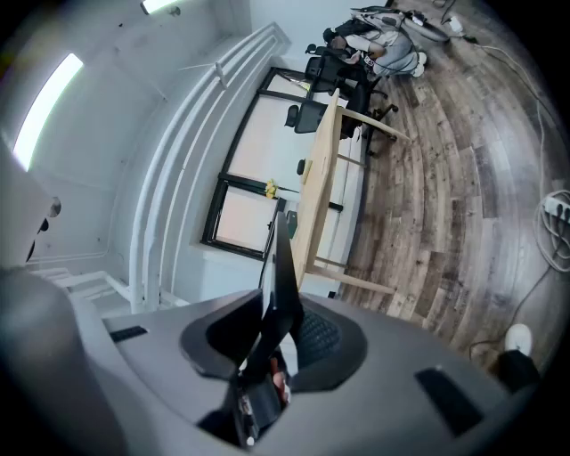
1. Depth estimate for the spot at pixel [313, 149], please. Report lengths in centimeters.
110.7 cm
2. Find the distance between the spot at pixel [230, 280] and the spot at pixel [394, 235]. Report lengths in centimeters.
161.8 cm
3. Now determine: the spot at pixel [215, 196] or the spot at pixel [400, 277], which is farther from the camera?
the spot at pixel [215, 196]
4. Find the depth of the spot at pixel [394, 235]. Report lengths in centimeters.
87.0 cm
5. Which object, the spot at pixel [383, 267] or the spot at pixel [230, 280], has more distance to the camera?
the spot at pixel [230, 280]
